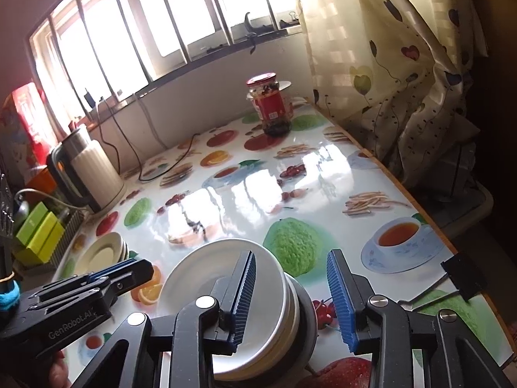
Question: Which horizontal direction in the image must a gripper holding the kettle go to deliver it to the red-lidded jar, right or left?
Answer: right

Question: With x increasing toward the image's left edge, which of the red-lidded jar or the kettle has the larger x?
Answer: the kettle

